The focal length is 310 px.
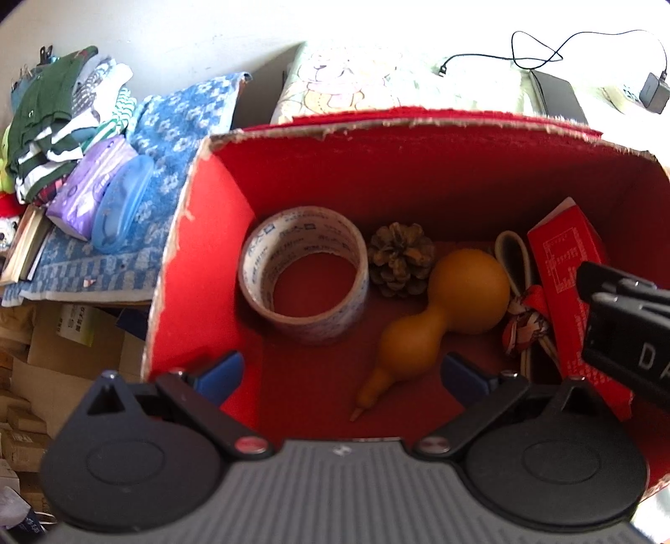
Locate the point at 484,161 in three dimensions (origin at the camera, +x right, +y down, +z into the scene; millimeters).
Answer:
(78, -66, 155)

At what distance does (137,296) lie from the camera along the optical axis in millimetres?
283

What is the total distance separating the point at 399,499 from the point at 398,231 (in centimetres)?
17.4

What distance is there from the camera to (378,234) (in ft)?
0.69

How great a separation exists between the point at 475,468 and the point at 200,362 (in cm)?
13.3

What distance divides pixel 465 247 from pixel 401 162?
0.10 m

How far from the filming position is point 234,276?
0.18 m

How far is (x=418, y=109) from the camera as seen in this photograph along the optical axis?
13.9 centimetres

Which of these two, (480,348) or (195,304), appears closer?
(195,304)

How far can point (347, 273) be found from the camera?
241 mm

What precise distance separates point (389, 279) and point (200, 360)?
5.01 inches

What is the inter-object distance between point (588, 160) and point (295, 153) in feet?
0.58

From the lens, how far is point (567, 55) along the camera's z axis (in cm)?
37.0

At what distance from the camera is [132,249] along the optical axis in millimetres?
311

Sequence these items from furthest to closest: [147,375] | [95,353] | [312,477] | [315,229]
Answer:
1. [95,353]
2. [315,229]
3. [147,375]
4. [312,477]

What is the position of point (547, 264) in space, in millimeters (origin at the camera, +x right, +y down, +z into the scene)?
(130, -9, 170)

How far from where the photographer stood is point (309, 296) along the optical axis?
0.24m

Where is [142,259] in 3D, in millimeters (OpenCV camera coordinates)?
(-227, -21, 295)

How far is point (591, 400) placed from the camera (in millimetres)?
65

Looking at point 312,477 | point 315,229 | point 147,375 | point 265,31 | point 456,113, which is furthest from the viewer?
point 265,31

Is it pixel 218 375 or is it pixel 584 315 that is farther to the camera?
pixel 584 315

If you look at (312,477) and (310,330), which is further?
(310,330)

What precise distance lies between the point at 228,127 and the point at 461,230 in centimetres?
35.0
